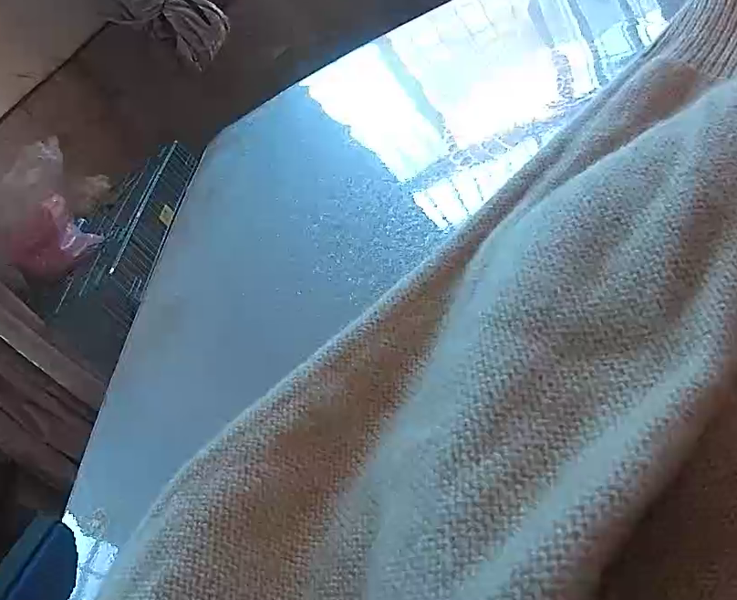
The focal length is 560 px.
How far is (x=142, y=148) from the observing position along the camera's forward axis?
8.031ft

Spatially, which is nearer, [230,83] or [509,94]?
[509,94]

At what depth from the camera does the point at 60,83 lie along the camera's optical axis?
83.97 inches

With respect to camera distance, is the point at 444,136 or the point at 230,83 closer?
the point at 444,136

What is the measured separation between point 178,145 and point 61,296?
0.75m

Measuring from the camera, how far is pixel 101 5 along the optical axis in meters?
2.04

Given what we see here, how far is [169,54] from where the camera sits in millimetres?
2271

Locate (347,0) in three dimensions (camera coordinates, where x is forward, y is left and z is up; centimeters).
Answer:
(219.8, 4.3, 129.6)

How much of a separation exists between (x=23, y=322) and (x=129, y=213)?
507 mm

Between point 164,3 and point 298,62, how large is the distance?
643 millimetres

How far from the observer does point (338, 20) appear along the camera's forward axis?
7.363 ft

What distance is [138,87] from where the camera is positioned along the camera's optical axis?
2319 mm

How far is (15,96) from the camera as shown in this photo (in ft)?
6.18

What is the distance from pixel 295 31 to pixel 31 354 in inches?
68.94

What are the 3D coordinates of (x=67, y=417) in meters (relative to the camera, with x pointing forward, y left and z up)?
(1.349, 0.813, -0.312)

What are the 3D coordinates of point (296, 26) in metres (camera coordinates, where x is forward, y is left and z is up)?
(2.261, 0.268, 1.204)

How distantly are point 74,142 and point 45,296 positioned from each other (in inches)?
35.34

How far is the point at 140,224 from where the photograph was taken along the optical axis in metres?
1.54

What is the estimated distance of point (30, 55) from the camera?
2.00 metres

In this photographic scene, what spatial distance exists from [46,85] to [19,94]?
0.18 metres
